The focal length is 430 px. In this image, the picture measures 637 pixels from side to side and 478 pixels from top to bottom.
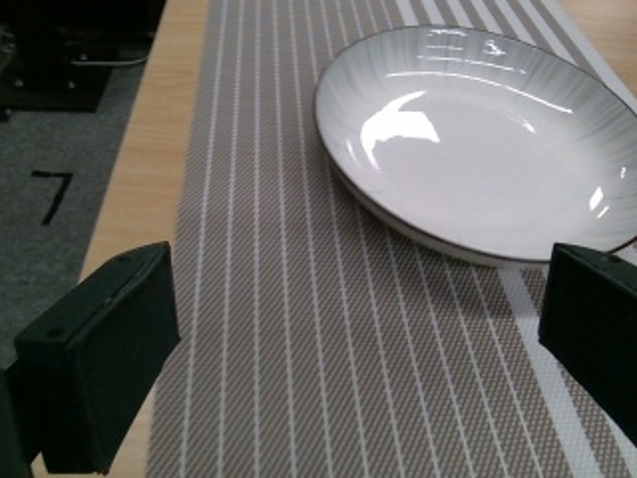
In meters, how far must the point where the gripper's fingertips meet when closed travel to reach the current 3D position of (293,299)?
0.079

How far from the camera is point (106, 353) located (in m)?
0.065

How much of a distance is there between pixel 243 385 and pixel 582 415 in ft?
0.436

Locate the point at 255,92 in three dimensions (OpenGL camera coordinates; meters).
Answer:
(-0.039, 0.091, -0.269)

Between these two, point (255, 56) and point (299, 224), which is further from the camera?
point (255, 56)

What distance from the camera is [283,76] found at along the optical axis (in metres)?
0.280

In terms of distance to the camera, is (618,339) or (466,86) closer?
(618,339)

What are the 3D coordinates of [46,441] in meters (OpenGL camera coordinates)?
(-0.039, -0.029, -0.061)

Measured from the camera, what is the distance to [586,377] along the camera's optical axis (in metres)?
0.077

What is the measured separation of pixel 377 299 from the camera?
0.626 ft

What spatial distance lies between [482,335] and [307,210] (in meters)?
0.100

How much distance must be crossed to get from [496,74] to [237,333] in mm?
230

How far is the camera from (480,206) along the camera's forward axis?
22.8 centimetres

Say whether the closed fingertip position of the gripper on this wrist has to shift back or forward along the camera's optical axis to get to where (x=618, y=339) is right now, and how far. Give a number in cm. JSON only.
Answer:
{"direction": "back", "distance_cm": 4.4}

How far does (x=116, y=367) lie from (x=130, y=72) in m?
1.463

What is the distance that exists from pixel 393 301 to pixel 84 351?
5.76 inches

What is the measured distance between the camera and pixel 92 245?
0.195 meters

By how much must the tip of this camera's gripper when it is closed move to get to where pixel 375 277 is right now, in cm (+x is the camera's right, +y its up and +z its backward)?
(1.6, -1.0, -8.4)

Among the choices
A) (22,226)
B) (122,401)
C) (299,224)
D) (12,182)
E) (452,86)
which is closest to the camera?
(122,401)

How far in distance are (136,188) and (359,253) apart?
11.6 cm

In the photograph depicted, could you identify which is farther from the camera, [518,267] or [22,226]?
[22,226]

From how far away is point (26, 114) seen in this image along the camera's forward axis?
118.6 cm

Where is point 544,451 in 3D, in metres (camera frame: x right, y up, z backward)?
(0.084, -0.079, -0.159)

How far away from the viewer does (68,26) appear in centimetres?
138.5

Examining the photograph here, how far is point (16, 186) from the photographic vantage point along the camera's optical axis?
3.406 feet

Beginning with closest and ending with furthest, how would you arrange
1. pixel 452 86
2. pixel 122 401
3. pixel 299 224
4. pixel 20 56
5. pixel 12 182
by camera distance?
pixel 122 401, pixel 299 224, pixel 452 86, pixel 12 182, pixel 20 56

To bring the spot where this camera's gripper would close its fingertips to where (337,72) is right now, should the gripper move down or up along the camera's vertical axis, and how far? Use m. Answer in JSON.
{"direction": "up", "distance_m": 0.100}
